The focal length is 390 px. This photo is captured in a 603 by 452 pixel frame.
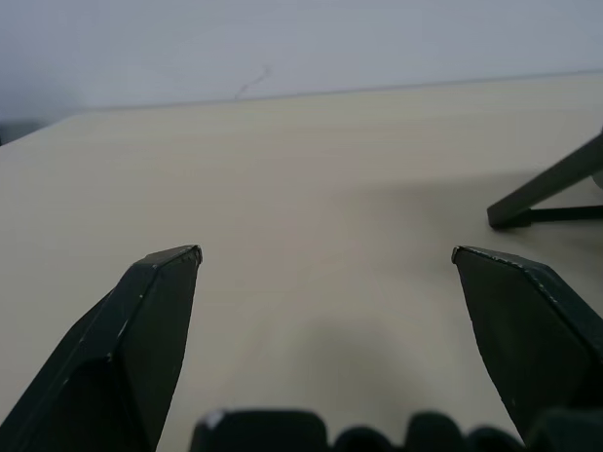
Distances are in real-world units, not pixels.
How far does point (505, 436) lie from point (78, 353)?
6.3cm

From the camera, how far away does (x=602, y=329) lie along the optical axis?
6.2 centimetres

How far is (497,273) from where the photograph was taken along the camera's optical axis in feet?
0.269

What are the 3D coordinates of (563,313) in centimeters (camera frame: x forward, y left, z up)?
(6.4, -4.4, -1.5)

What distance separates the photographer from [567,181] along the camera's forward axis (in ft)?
0.481

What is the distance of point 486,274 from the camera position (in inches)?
3.42

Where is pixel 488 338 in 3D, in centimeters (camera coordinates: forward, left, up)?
(8.4, -4.1, -2.5)

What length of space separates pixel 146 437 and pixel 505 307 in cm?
7.3

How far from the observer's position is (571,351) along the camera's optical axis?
62mm

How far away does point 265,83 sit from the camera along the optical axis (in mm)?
564

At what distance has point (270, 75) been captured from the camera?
0.559 m

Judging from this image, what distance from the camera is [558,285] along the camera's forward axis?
0.070m

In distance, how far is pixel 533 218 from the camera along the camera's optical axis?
8.08 inches

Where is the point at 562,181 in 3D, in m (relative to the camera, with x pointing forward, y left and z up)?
(0.149, -0.102, 0.017)
